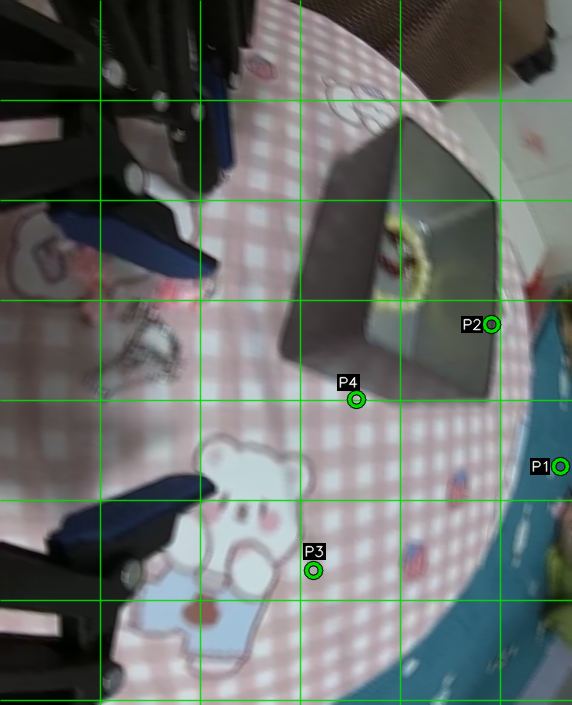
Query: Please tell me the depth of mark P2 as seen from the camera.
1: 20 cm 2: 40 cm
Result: 1
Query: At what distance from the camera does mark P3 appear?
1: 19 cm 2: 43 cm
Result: 1
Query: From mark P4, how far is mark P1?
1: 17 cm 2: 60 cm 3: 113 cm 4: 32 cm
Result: 3
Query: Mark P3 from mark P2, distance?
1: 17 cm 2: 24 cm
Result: 1
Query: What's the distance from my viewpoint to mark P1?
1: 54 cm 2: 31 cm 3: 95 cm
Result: 3
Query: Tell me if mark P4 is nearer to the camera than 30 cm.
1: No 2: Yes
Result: 2
